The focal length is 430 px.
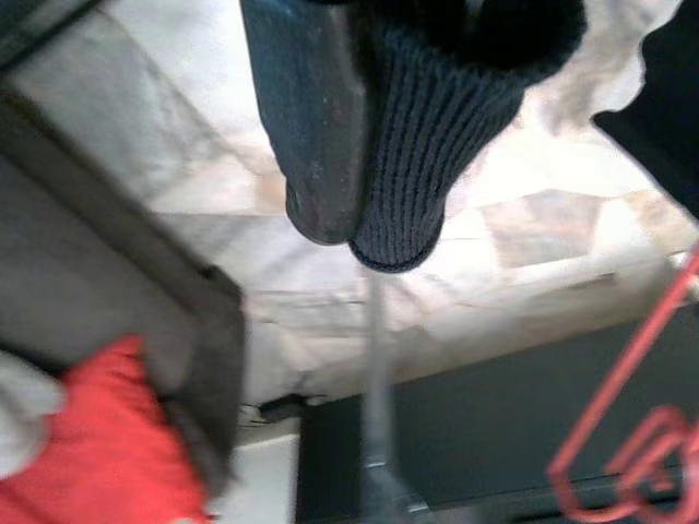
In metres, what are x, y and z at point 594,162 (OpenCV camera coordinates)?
(0.503, -0.220, 0.900)

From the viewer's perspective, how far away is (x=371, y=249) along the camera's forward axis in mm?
89

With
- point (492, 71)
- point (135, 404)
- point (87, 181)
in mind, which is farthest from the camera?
point (87, 181)

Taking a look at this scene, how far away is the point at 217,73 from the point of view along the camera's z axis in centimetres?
80.2

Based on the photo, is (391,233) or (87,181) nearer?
(391,233)

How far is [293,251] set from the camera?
109.3cm

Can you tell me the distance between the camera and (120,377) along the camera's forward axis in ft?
2.36

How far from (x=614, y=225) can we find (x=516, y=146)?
0.35 metres

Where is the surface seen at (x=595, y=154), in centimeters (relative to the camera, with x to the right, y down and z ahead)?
(49.8, -23.2, 88.8)

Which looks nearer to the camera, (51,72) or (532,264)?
(51,72)

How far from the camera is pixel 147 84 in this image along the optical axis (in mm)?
823

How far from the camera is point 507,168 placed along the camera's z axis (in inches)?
35.99

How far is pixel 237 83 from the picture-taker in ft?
2.66

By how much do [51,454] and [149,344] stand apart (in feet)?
0.73

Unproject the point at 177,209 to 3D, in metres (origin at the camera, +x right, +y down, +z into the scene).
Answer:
(-0.401, -0.136, 0.999)

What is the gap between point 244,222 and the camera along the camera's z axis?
1.02 metres

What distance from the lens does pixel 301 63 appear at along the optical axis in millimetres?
78

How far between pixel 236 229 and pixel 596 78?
802mm

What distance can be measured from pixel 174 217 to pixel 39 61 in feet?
1.25

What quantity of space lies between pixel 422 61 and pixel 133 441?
79.8 centimetres

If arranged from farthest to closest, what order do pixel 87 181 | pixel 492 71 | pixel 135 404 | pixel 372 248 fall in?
1. pixel 87 181
2. pixel 135 404
3. pixel 372 248
4. pixel 492 71

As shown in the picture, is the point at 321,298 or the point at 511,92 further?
the point at 321,298

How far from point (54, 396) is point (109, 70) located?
0.59 meters
